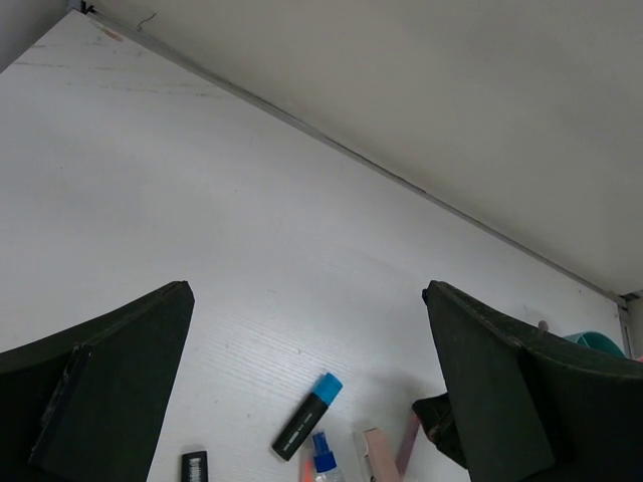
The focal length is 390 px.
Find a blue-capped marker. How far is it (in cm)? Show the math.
Location: (313, 407)
Endpoints: (278, 455), (335, 378)
Apparent size = √((335 - 278)² + (455 - 378)²) = 96 px
Physical size ≈ 10.5 cm
Depth = focal length × physical size / apparent size = 390 × 10.5 / 96 = 42.7 cm
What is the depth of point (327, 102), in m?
0.609
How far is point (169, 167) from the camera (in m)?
0.508
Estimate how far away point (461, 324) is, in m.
0.115
